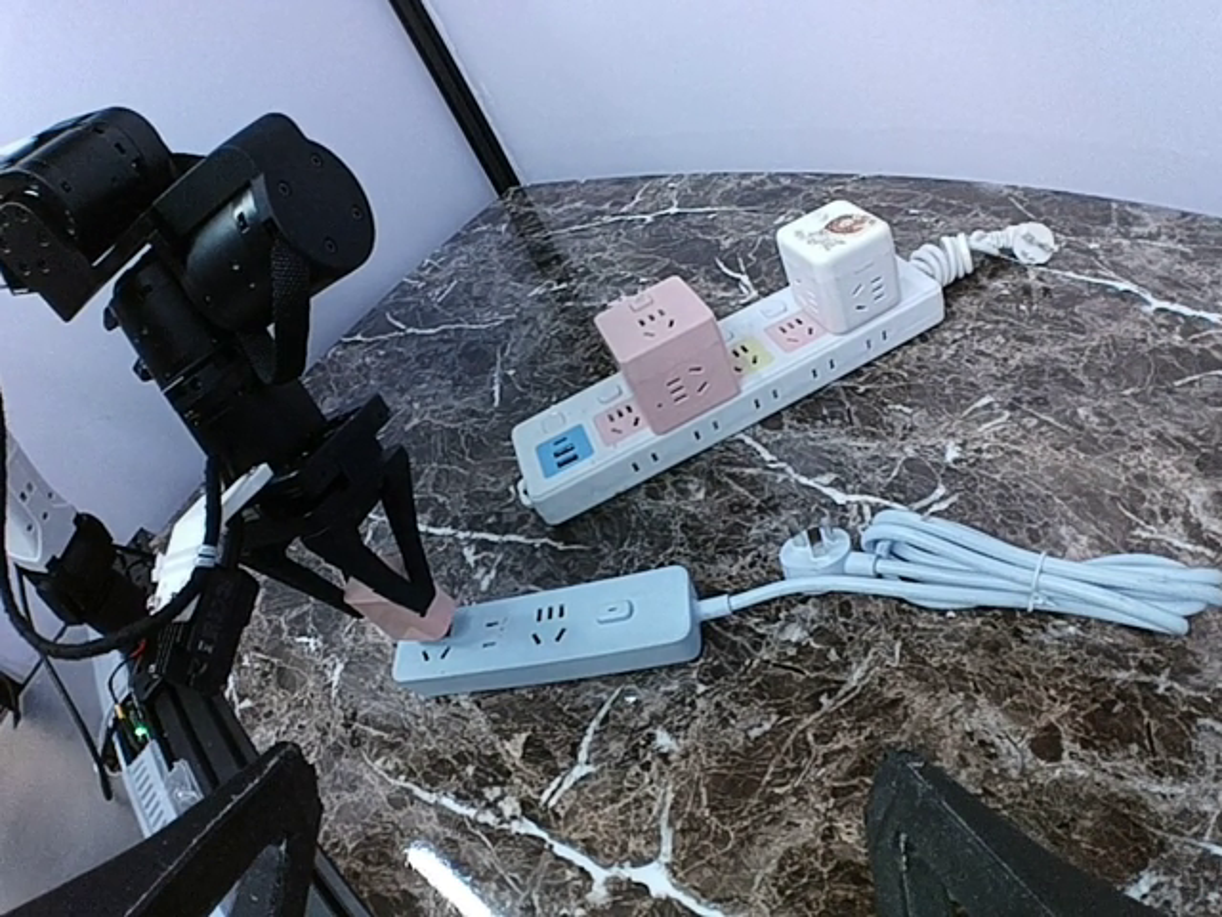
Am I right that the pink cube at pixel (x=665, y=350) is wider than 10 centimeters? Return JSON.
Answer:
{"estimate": false}
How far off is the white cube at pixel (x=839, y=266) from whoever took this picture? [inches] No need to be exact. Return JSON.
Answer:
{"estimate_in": 14}
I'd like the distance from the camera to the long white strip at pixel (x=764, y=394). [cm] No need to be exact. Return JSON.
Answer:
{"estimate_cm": 39}
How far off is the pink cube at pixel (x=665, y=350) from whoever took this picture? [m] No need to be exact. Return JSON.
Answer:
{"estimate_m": 0.35}
